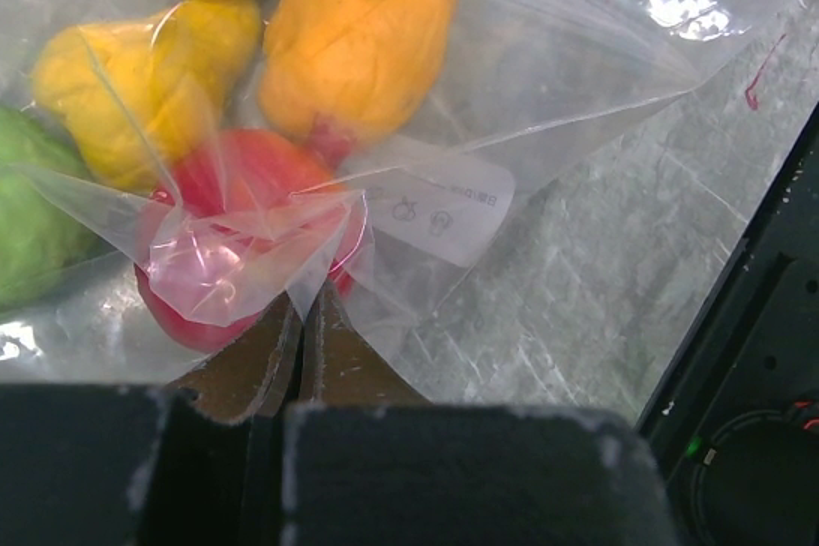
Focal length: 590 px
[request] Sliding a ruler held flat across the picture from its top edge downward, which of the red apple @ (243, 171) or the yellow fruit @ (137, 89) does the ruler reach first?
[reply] the yellow fruit
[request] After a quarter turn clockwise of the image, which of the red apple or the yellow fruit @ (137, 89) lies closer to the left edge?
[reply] the red apple
